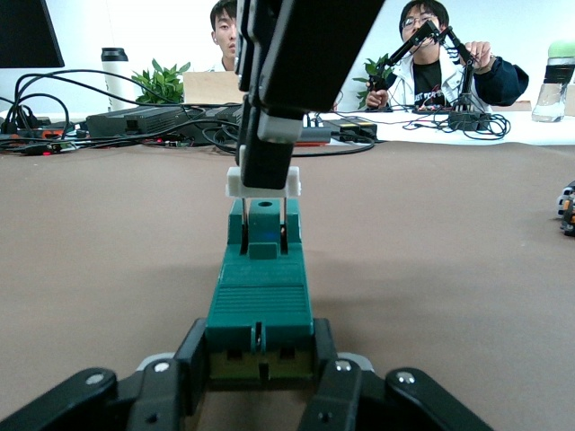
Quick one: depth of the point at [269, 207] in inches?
8.0 in

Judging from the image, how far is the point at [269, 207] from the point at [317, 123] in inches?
24.7 in

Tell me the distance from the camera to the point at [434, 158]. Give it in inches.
21.0 in

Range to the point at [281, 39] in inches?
4.7 in

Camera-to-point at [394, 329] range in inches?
6.9 in

